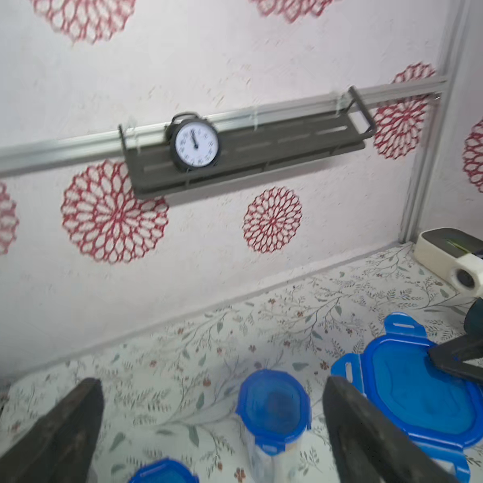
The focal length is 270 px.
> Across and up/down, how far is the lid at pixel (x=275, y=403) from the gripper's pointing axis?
Right by 66 mm / down by 221 mm
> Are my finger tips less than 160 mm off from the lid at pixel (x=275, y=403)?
No
